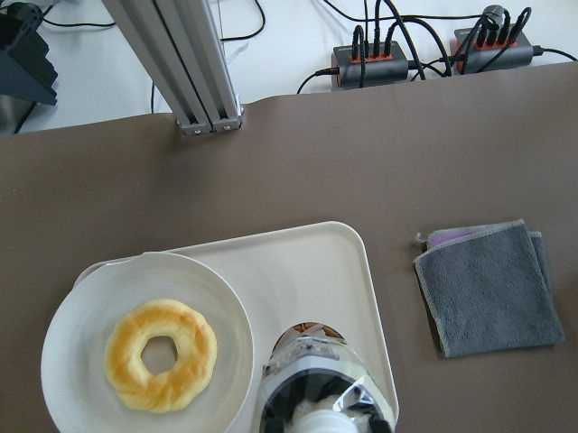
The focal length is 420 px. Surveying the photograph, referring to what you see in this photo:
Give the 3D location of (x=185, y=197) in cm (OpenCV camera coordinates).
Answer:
(-11.5, -2.0, 45.8)

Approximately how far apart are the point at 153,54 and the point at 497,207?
1.226 ft

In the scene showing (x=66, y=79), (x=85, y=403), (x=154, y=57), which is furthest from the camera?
(x=66, y=79)

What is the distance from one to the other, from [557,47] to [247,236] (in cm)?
52.2

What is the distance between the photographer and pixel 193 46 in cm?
31.8

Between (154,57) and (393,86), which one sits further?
(393,86)

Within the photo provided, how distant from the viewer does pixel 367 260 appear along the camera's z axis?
440 millimetres

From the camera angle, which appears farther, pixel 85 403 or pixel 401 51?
pixel 401 51

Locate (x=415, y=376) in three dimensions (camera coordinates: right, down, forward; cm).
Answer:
(12.7, 16.4, 42.3)

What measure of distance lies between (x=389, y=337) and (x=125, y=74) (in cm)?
50.3

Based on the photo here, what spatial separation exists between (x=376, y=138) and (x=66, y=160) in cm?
34.8

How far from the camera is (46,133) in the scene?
0.473m

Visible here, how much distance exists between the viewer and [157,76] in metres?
0.348

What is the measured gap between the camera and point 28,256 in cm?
44.8

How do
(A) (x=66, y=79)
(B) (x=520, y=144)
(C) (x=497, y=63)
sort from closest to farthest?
(B) (x=520, y=144) → (C) (x=497, y=63) → (A) (x=66, y=79)

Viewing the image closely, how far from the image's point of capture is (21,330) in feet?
1.425

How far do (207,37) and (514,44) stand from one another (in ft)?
1.497

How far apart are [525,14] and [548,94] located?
0.129m

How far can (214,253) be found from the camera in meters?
0.444

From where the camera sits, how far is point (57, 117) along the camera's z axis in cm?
58.7

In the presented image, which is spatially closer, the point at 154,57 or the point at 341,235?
the point at 154,57

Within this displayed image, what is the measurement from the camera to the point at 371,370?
1.389 feet

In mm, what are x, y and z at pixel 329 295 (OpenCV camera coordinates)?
(41, 84, 437)
